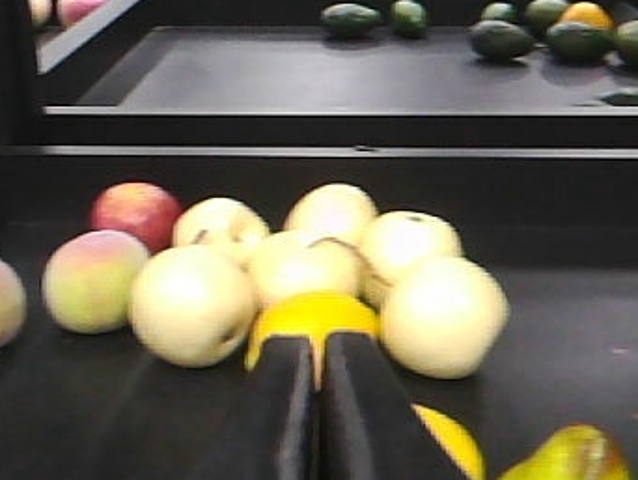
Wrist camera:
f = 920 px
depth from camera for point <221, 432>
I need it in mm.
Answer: 90 mm from the camera.
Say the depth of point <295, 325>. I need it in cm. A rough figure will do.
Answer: Its depth is about 60 cm.
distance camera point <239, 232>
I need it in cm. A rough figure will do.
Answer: That's 72 cm.
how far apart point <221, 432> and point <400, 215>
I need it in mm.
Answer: Roughly 631 mm in a straight line.
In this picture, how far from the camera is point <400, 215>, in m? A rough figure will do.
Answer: I'd estimate 0.72 m.
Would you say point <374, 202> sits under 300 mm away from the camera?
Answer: No.
